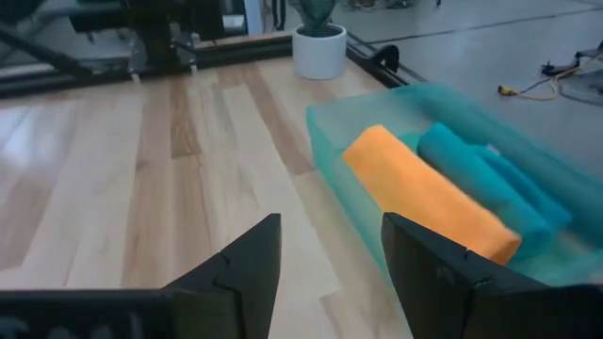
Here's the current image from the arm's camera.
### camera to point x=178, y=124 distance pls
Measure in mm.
451 millimetres.

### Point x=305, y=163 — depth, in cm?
37.8 centimetres.

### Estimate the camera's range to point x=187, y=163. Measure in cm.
37.9 centimetres.

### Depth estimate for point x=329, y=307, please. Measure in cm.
23.8 centimetres.

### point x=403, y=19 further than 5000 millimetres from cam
Nope.

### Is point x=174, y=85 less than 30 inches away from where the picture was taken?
Yep.

